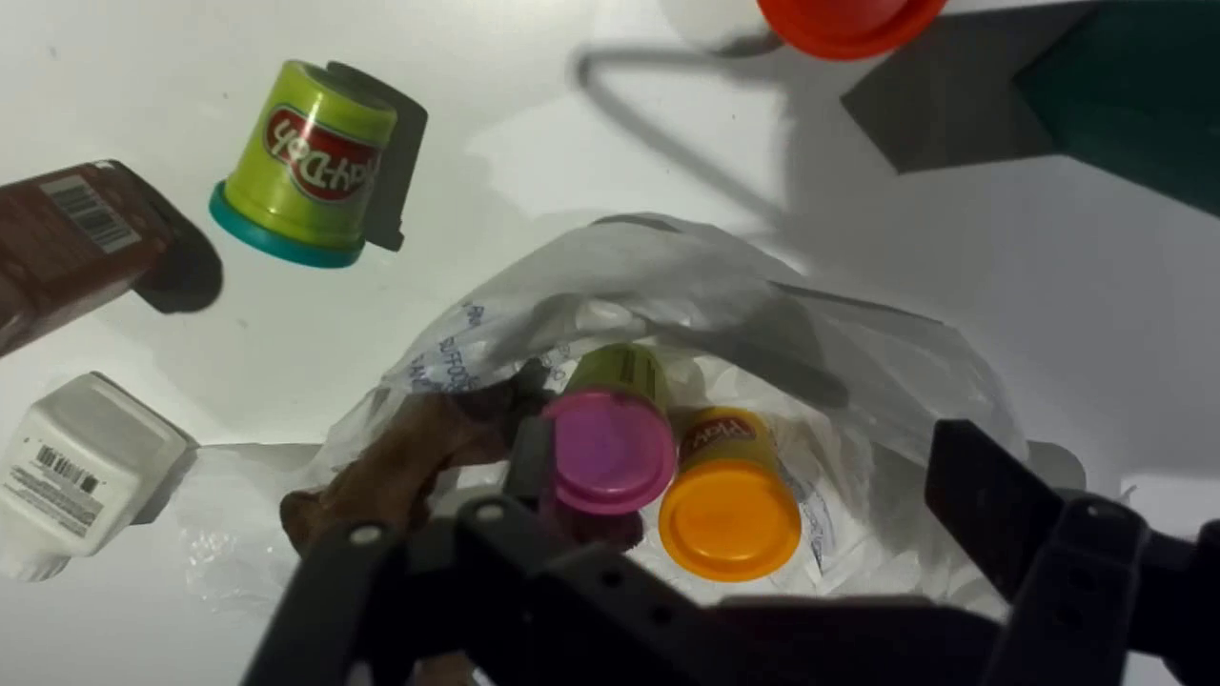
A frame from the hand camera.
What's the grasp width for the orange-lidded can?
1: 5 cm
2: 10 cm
1: 5 cm
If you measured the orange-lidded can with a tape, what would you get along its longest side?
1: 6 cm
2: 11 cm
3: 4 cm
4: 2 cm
1: 6 cm
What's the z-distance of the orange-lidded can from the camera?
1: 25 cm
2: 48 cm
1: 25 cm
